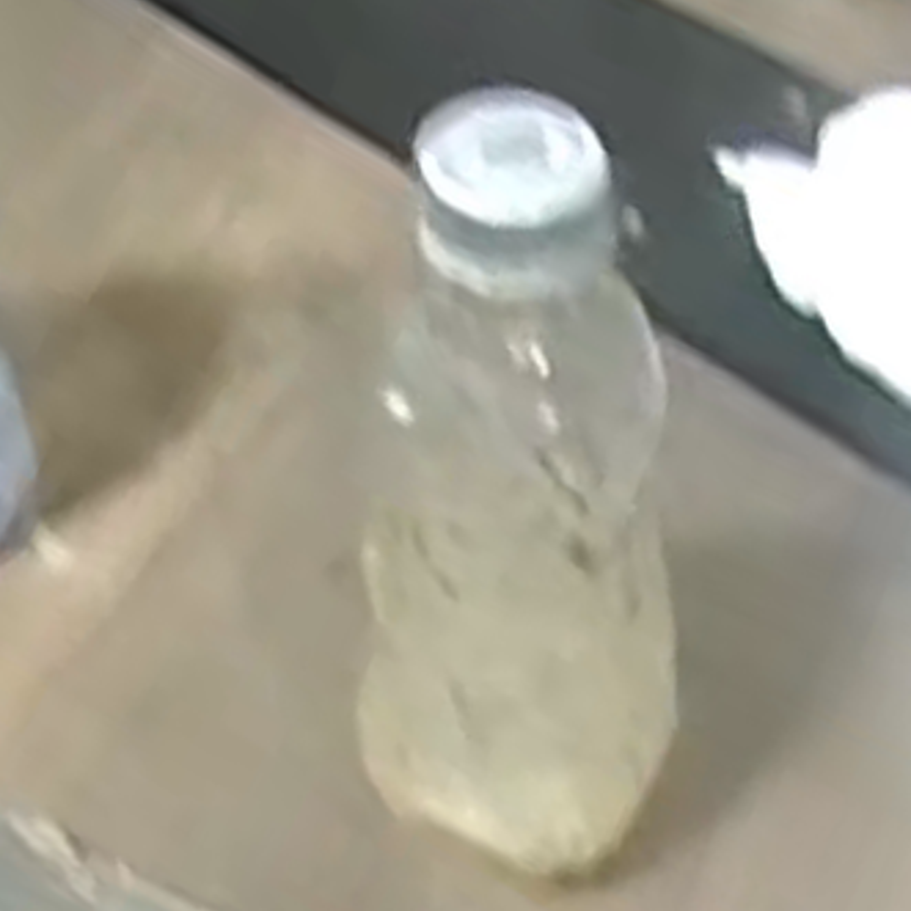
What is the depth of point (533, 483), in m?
0.355
